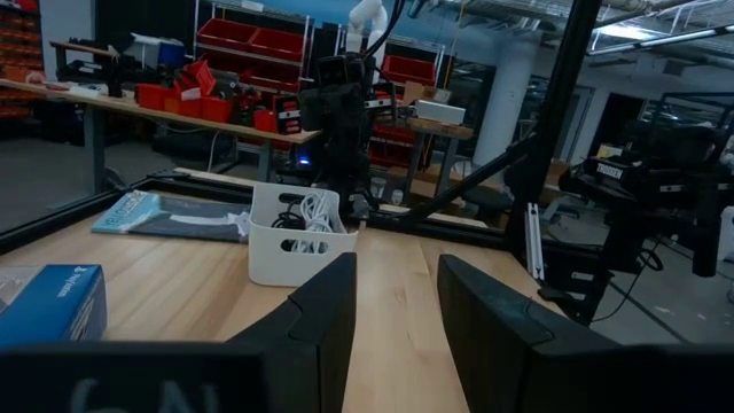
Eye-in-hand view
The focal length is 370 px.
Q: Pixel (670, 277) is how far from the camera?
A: 3.18 metres
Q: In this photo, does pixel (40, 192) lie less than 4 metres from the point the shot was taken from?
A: yes
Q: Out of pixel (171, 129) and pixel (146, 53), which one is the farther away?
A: pixel (146, 53)
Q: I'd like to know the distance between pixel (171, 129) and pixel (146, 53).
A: 1.42 metres
